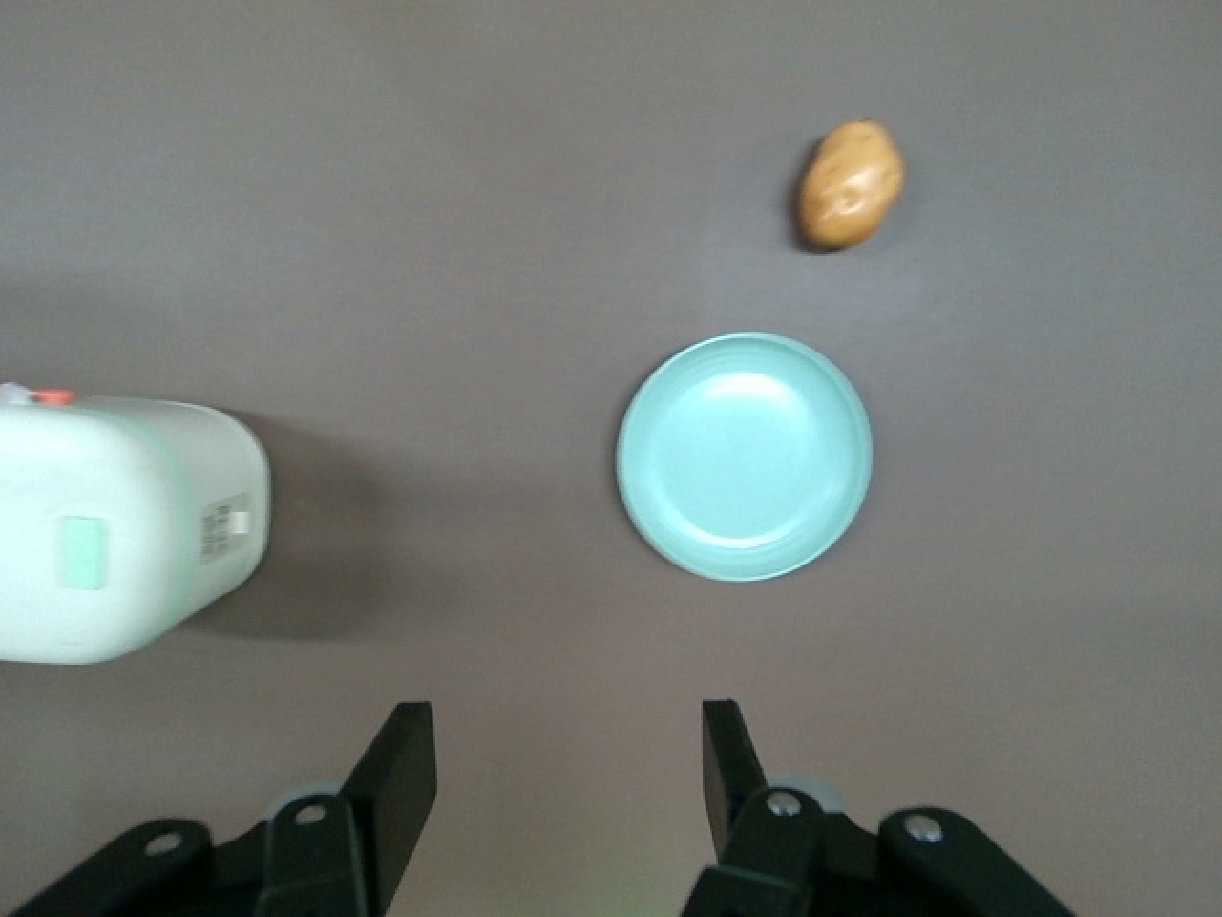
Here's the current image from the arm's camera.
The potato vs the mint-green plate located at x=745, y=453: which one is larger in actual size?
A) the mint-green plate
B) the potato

A)

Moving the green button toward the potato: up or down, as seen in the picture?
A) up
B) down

A)

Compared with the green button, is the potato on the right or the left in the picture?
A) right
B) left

A)

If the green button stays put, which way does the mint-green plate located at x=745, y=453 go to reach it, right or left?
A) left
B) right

A)

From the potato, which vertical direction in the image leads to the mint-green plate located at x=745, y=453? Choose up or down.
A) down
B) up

A)

